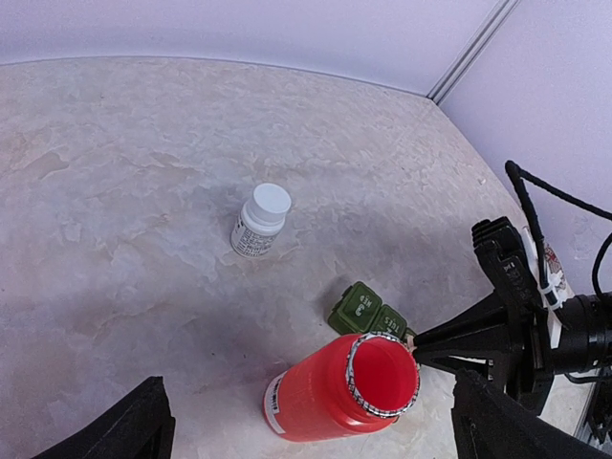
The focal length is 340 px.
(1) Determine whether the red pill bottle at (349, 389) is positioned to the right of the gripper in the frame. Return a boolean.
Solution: True
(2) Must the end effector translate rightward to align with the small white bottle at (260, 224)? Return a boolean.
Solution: False
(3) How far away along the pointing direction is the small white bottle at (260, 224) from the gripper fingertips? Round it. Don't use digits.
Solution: Sixteen centimetres
